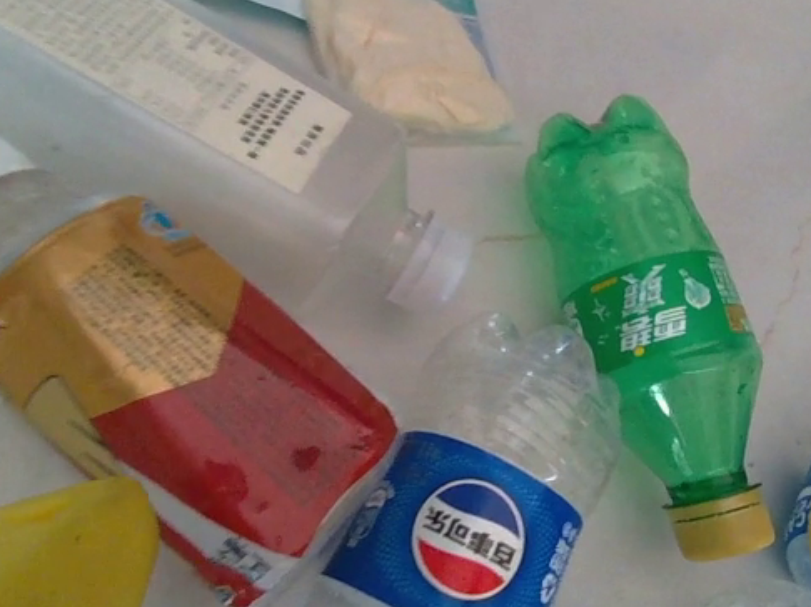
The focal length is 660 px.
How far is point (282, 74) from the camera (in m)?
0.184
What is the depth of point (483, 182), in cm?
27.2
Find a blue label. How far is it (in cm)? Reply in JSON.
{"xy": [459, 542], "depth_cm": 15.1}
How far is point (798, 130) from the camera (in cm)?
38.2
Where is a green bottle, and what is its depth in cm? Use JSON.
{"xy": [644, 282], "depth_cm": 21.0}
